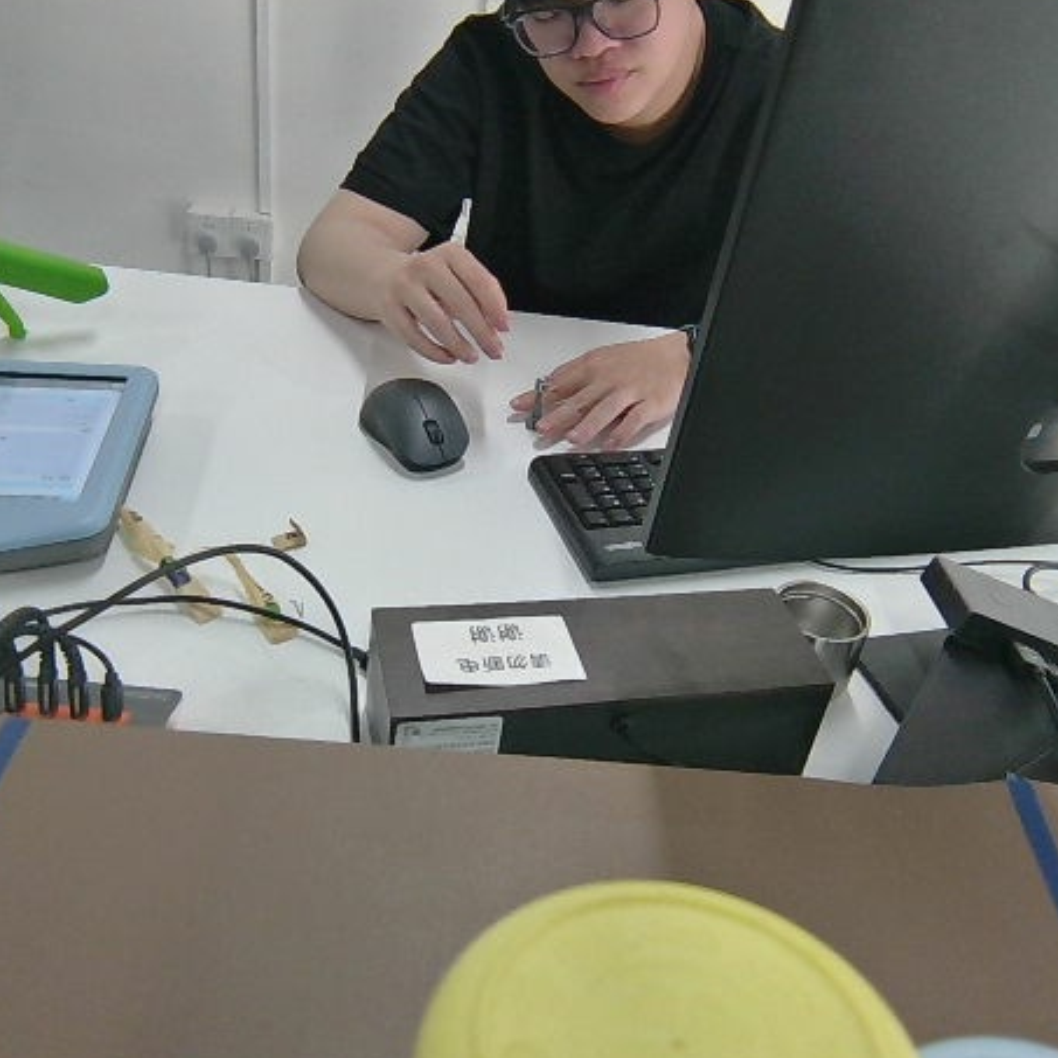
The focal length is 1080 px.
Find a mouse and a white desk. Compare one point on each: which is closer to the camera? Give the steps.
Mouse: at (414, 421), depth ≈ 79.7 cm
White desk: at (253, 521), depth ≈ 71.2 cm
Comparison: 71.2 < 79.7
Answer: white desk
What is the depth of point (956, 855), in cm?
41.5
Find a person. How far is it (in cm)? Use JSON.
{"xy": [561, 157], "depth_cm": 104.4}
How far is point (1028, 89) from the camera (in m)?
0.39
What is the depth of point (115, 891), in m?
0.36
